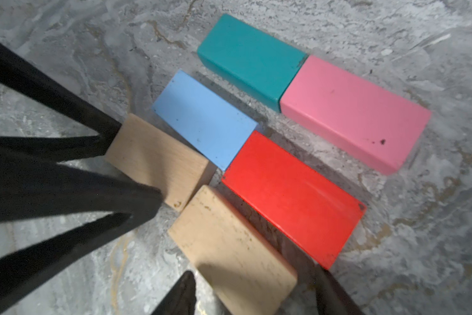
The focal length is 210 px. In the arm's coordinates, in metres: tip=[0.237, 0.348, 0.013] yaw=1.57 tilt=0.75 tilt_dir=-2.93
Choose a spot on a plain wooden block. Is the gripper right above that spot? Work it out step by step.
Plain wooden block: at (248, 273)
Spot straight below the gripper: (258, 283)
Gap right in the picture ≈ -0.002 m
Gap up in the picture ≈ 0.006 m
Picture right, in the arm's axes = (cos(yaw), sin(yaw)) = (cos(1.57), sin(1.57)) = (0.001, 1.000)
Picture up, in the arm's axes = (-sin(yaw), cos(yaw)) = (-1.000, 0.001)
Move = gap right * picture right + gap up * picture up = -0.002 * (0.001, 1.000) + 0.006 * (-1.000, 0.001) = (-0.006, -0.002) m
New position = tip + move = (0.237, 0.348) + (-0.006, -0.002) = (0.231, 0.346) m
Distance to move = sqrt((-0.006)^2 + (-0.002)^2) = 0.006 m
Lined up (within 0.02 m)? 0.006 < 0.02, so yes
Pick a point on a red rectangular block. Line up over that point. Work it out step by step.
Red rectangular block: at (299, 200)
Spot straight below the gripper: (258, 283)
Gap right in the picture ≈ 0.019 m
Gap up in the picture ≈ 0.033 m
Picture right, in the arm's axes = (cos(yaw), sin(yaw)) = (cos(1.57), sin(1.57)) = (0.001, 1.000)
Picture up, in the arm's axes = (-sin(yaw), cos(yaw)) = (-1.000, 0.001)
Move = gap right * picture right + gap up * picture up = 0.019 * (0.001, 1.000) + 0.033 * (-1.000, 0.001) = (-0.033, 0.019) m
New position = tip + move = (0.237, 0.348) + (-0.033, 0.019) = (0.204, 0.367) m
Distance to move = sqrt((-0.033)^2 + 0.019^2) = 0.038 m
Lined up before the move (within 0.02 m)? 0.038 >= 0.02, so no
